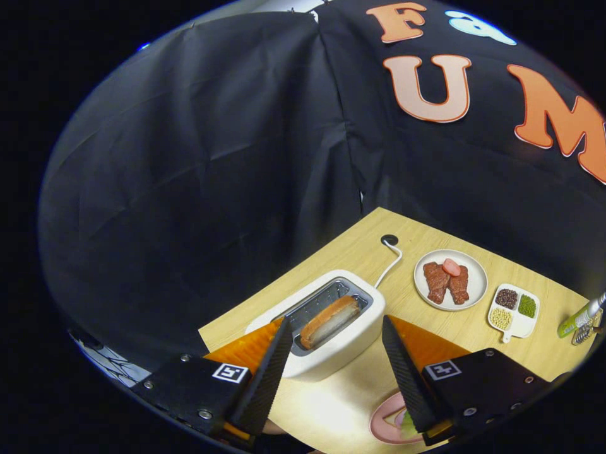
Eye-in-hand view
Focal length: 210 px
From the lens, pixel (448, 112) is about 43.0 cm away.
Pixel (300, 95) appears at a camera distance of 74.4 cm.
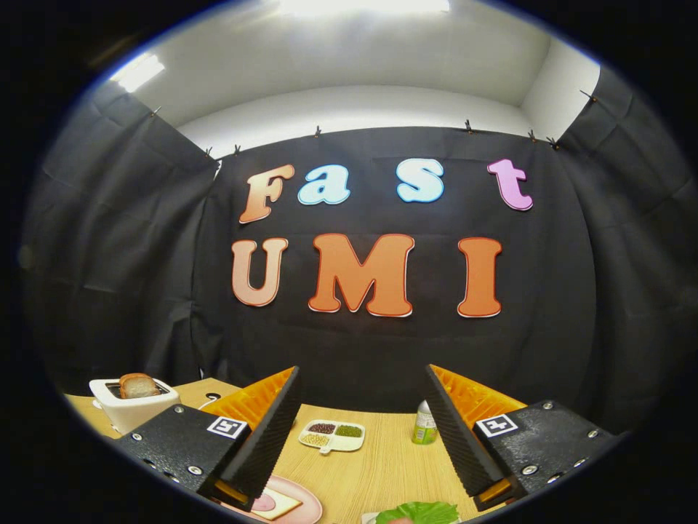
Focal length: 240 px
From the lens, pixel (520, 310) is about 62.4 cm away.
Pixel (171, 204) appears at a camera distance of 101.1 cm.
